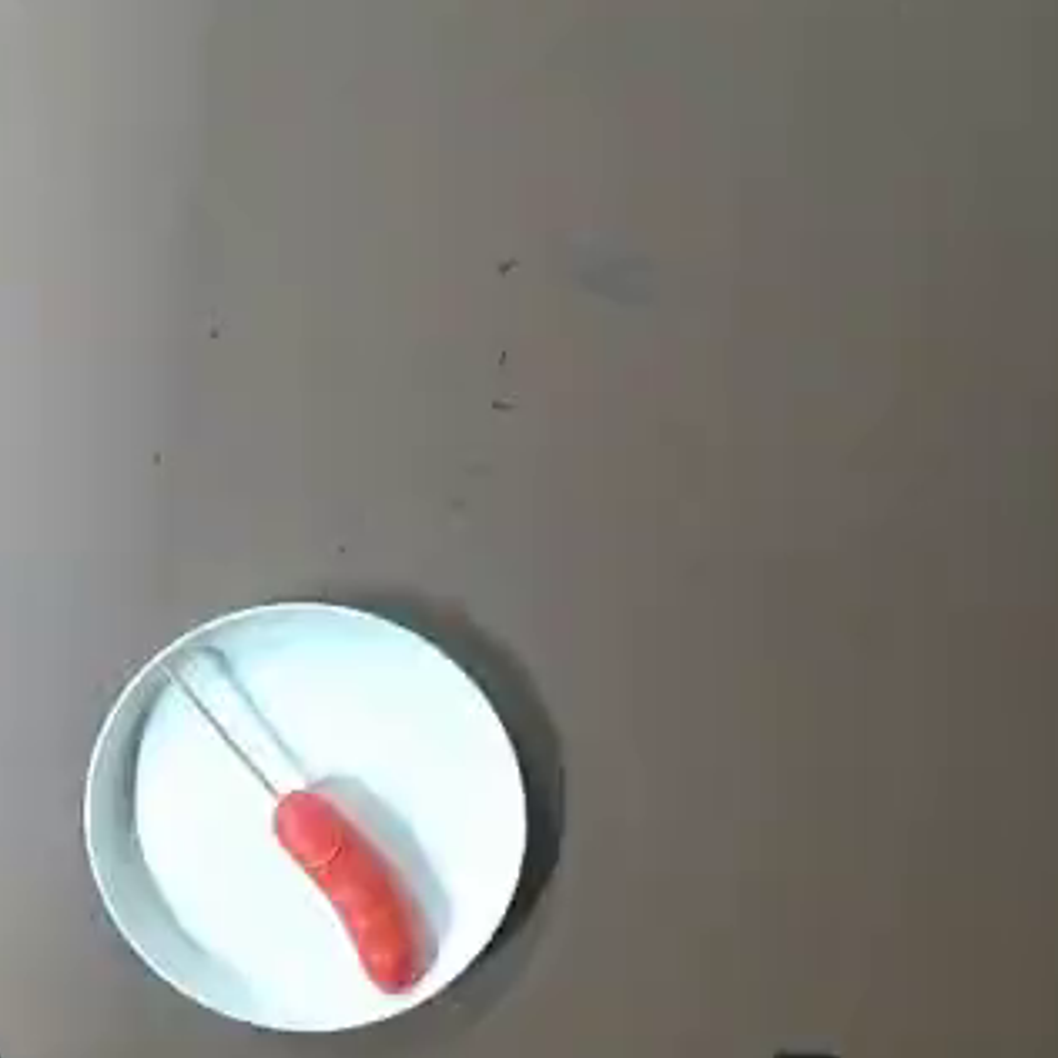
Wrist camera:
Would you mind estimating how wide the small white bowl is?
18.4 centimetres

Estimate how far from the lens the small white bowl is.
54.4 centimetres

